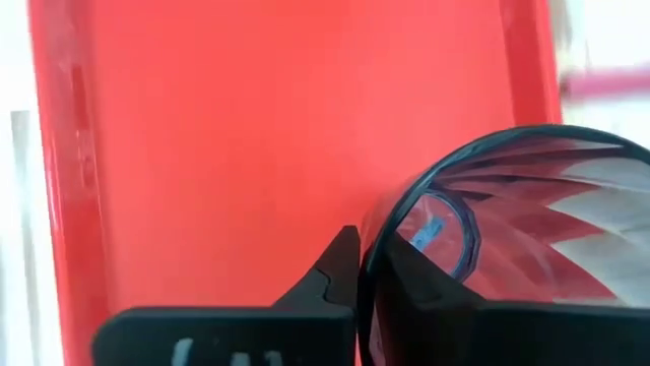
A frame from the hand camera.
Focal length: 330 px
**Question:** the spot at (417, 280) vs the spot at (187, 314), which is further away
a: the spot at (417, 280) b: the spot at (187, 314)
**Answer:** a

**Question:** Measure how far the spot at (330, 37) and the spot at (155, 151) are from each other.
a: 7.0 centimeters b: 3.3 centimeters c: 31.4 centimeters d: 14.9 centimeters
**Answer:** d

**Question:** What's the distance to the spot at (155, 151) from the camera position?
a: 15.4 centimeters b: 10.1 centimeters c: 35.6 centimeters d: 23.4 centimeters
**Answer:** d

